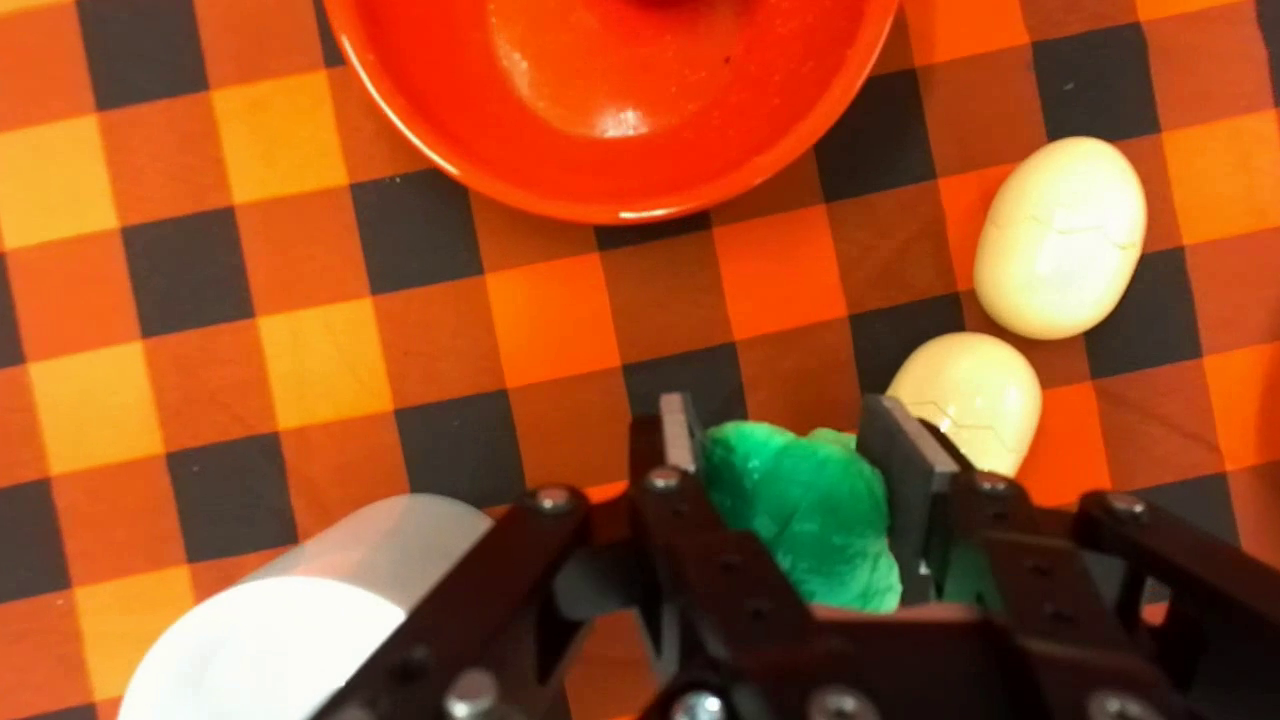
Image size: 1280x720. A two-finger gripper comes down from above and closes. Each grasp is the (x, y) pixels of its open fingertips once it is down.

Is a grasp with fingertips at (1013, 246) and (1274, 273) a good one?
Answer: No

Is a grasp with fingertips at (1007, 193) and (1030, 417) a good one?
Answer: No

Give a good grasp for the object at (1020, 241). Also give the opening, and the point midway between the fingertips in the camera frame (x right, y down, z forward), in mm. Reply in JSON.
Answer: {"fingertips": [[1004, 114], [1064, 376]], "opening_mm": 89, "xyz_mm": [130, -38, 243]}

